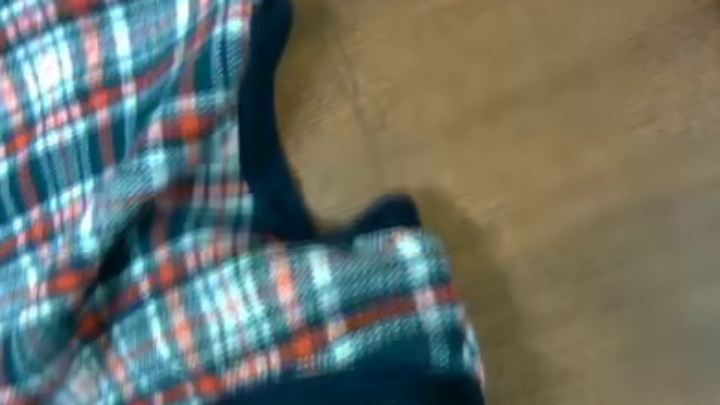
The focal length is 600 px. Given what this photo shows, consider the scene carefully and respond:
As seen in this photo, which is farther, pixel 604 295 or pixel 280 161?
pixel 280 161

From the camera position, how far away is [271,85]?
218mm

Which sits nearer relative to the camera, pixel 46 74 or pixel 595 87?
pixel 595 87

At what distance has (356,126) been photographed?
0.21 meters

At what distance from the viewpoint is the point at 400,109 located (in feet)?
0.69

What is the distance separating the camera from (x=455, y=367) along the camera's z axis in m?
0.17

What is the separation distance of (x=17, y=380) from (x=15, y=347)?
0.47 inches

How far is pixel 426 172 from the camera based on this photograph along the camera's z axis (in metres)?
0.20

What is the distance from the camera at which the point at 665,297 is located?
182mm

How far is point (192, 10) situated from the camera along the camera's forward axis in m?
0.22

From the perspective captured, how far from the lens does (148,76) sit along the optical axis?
0.728 feet

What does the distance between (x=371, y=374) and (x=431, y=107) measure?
0.09 m

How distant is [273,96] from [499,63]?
81 millimetres

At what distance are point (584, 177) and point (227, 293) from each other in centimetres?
12.0

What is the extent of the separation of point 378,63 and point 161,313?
4.44 inches

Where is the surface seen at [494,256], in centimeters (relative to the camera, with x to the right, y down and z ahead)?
(4.5, 1.8, 19.7)

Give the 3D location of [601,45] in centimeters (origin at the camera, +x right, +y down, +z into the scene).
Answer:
(7.8, -5.1, 19.2)

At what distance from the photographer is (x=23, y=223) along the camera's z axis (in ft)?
0.78

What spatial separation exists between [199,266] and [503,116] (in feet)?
0.36

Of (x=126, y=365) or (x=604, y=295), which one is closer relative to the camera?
(x=604, y=295)

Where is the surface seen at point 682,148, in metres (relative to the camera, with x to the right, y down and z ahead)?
(0.101, -0.017, 0.183)
